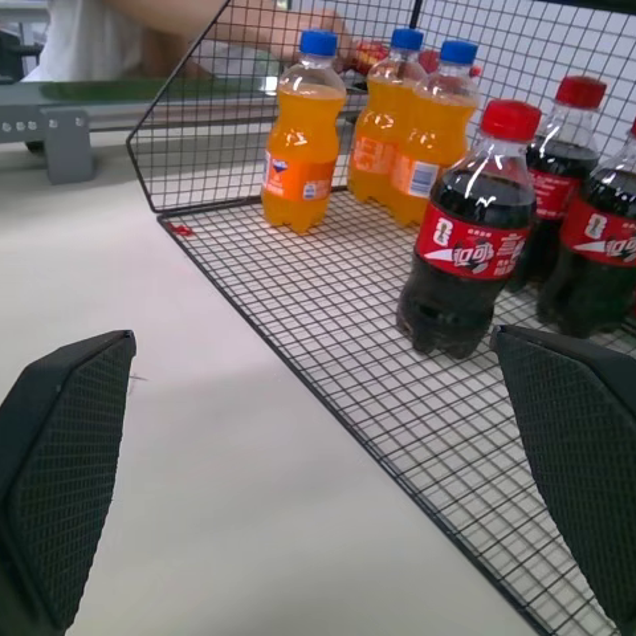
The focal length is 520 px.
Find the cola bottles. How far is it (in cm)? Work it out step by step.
Location: (472, 244)
Endpoints: (439, 350), (513, 101)
Span in the image = √((513 - 439)² + (350 - 101)²) = 260 px
Real span ≈ 15.8 cm
Distance from the camera = focal length × real span / span in the image = 520 × 15.8 / 260 = 31.6 cm
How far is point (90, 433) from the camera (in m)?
0.079
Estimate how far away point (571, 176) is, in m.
0.395
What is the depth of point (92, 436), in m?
0.079
